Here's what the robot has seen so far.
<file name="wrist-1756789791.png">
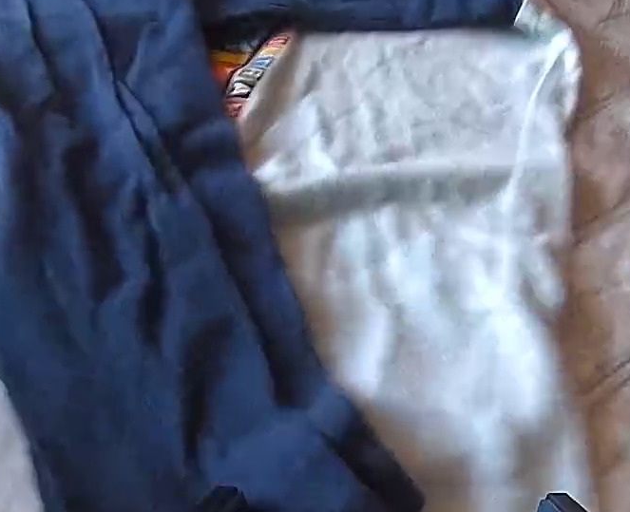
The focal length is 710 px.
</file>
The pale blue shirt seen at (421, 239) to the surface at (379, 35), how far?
4.6 in

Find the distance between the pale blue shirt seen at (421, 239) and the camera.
8.5 in

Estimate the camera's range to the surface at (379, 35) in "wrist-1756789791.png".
11.5 in

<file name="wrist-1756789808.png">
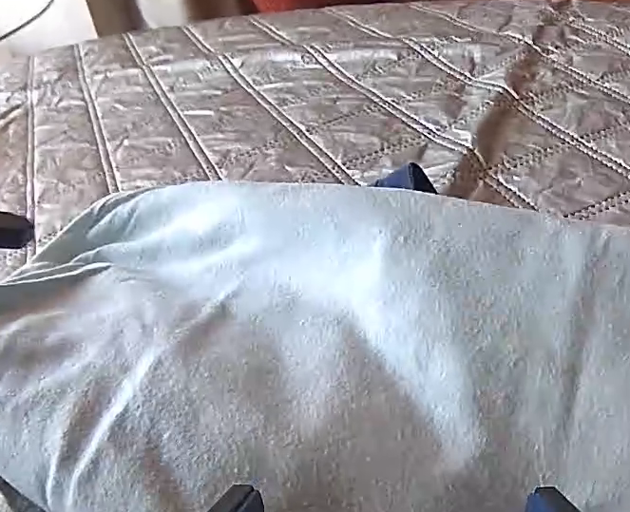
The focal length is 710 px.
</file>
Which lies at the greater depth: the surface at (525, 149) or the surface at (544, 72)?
The surface at (544, 72)

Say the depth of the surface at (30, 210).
15.1 in

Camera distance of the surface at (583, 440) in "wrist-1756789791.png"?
6.8 in

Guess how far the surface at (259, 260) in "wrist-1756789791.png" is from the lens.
7.8 in

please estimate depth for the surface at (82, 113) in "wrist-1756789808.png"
19.5 in

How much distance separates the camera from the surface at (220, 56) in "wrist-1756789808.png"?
19.8 in

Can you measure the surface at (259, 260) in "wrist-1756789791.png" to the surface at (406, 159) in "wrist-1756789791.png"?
2.8 in

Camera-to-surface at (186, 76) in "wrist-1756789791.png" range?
9.7 in

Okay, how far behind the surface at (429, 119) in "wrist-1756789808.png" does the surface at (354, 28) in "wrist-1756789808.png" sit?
6.0 in

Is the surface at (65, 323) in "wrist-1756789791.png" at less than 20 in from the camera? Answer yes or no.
Yes

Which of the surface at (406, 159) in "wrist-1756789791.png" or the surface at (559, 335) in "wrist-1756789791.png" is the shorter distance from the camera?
The surface at (559, 335) in "wrist-1756789791.png"

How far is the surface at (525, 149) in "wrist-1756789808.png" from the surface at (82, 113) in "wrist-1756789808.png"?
13.1 in

